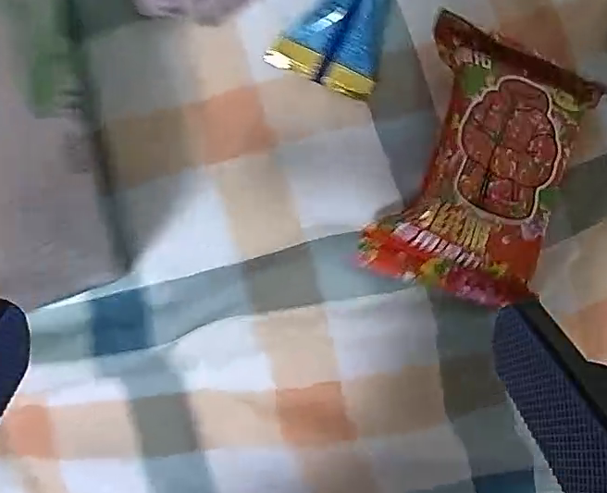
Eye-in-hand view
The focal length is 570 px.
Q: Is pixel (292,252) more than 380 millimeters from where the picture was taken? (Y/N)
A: N.
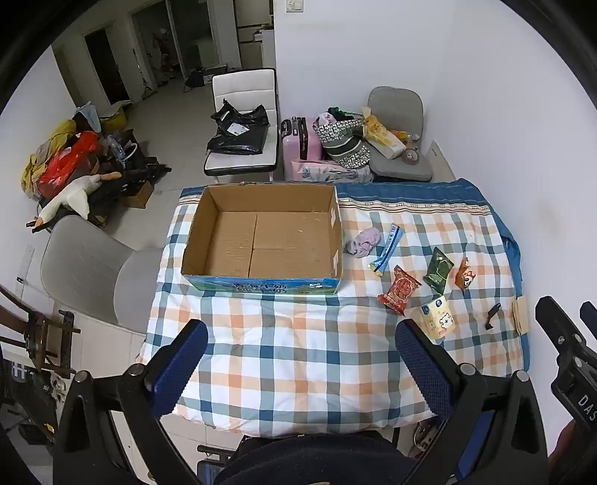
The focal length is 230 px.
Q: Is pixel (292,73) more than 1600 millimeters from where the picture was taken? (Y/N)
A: N.
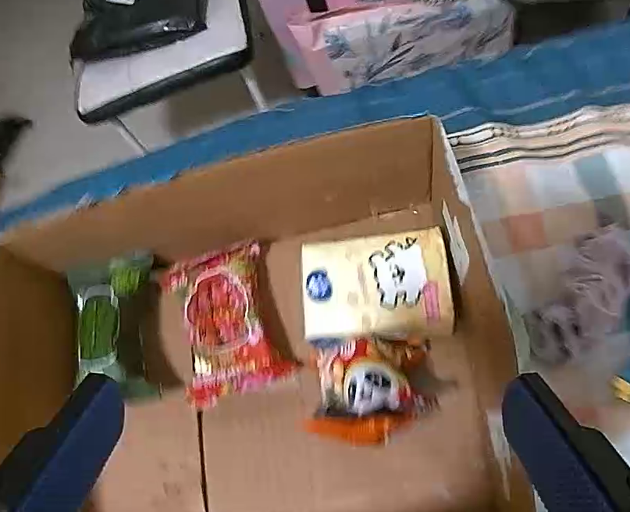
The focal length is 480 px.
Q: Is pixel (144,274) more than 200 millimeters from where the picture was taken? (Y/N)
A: Y.
